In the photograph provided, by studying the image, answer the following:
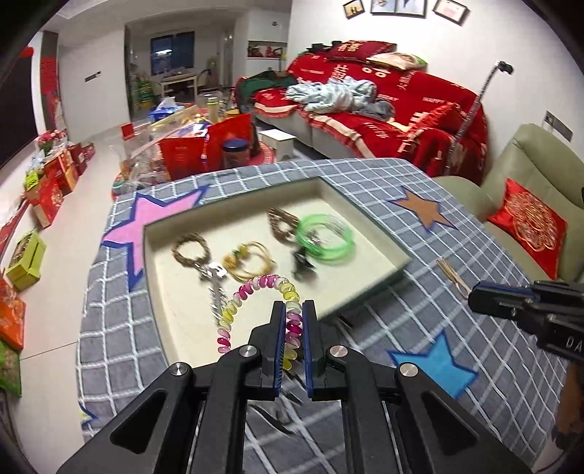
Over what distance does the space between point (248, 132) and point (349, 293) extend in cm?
73.7

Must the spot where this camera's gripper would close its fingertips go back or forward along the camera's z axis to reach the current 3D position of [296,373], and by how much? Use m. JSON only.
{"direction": "forward", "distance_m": 0.053}

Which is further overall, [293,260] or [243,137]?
[243,137]

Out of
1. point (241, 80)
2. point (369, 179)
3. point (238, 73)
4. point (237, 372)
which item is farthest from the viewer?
point (238, 73)

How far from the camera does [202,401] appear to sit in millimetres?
66

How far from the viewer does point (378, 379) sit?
0.219ft

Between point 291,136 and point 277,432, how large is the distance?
1834 mm

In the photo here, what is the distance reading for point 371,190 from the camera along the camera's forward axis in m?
0.424

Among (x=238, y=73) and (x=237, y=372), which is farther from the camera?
(x=238, y=73)

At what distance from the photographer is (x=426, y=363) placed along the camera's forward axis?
0.626 feet

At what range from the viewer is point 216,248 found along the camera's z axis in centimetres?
27.6

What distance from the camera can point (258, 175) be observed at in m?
0.422

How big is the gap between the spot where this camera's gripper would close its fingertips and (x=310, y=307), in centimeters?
2.0

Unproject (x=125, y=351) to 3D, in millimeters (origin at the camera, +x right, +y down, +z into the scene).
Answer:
(-178, 107, 169)

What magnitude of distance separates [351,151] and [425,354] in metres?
1.236

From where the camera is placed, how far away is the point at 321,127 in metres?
1.353

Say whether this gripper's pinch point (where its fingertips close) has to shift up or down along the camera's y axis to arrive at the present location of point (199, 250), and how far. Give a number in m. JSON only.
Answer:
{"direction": "up", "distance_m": 0.034}

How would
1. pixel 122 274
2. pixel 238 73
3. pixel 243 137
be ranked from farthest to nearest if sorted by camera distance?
pixel 238 73 → pixel 243 137 → pixel 122 274

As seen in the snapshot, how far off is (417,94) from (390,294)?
171.4cm

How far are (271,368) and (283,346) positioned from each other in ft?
0.052

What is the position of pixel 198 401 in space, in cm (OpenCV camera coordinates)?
(-3.6, 5.7, 6.5)

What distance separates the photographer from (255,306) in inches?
8.93

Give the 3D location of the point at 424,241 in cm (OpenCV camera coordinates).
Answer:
(21.7, -1.4, 33.1)

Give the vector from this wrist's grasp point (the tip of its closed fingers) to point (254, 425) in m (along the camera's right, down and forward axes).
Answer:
(-0.033, 0.113, 0.015)

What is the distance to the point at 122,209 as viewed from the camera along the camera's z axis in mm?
323

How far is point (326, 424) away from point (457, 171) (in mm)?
1397
